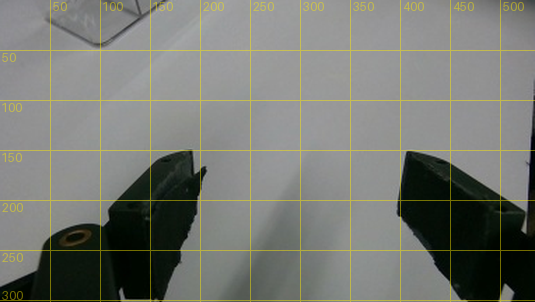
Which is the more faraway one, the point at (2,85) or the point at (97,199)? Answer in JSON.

{"value": "point at (2,85)"}

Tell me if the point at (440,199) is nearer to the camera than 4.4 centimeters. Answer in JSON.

{"value": false}

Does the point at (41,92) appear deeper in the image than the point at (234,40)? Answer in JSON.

{"value": false}

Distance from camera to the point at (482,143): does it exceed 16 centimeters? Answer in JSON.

{"value": true}

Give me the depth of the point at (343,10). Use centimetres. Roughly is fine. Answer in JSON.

{"value_cm": 27}

